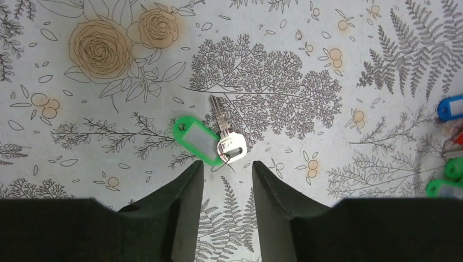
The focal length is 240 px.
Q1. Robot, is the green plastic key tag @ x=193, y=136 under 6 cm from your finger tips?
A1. yes

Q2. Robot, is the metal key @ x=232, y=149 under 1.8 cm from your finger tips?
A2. no

